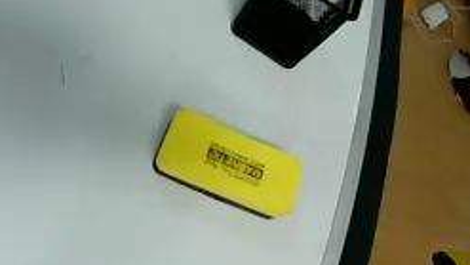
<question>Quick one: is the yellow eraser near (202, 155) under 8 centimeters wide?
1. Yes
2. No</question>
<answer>1</answer>
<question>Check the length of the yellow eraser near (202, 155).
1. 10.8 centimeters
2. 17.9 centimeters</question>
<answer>1</answer>
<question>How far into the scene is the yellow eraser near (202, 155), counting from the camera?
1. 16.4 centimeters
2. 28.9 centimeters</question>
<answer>2</answer>
